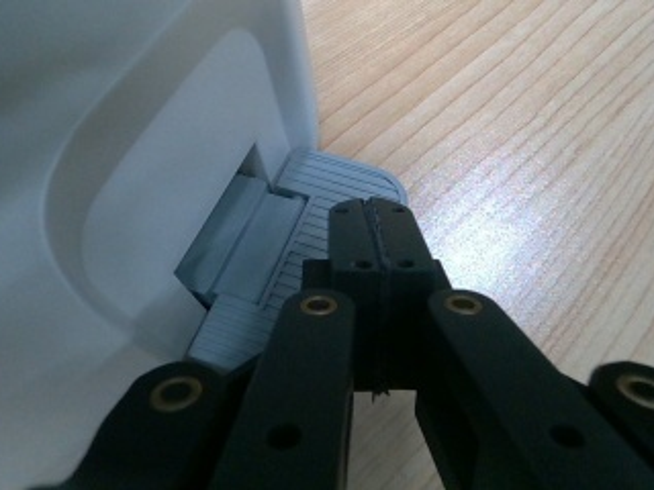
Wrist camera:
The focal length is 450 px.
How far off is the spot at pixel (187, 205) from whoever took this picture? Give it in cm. 9.3
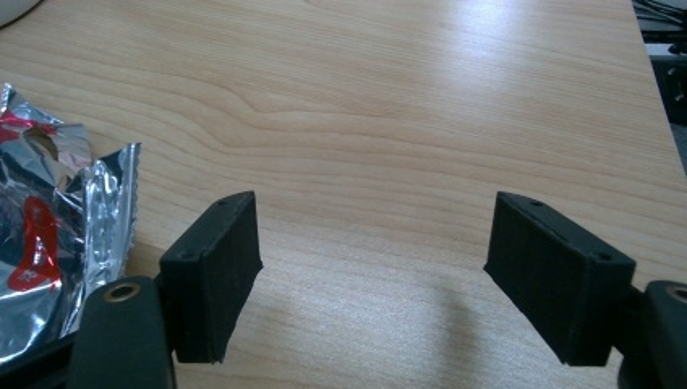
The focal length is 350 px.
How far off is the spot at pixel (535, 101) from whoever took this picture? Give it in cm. 17.5
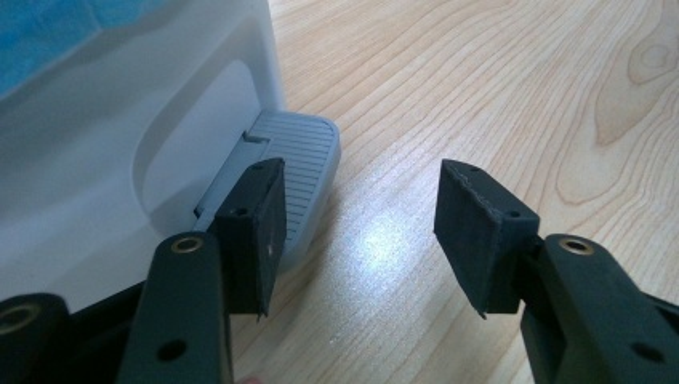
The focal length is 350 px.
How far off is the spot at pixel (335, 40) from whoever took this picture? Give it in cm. 23.1
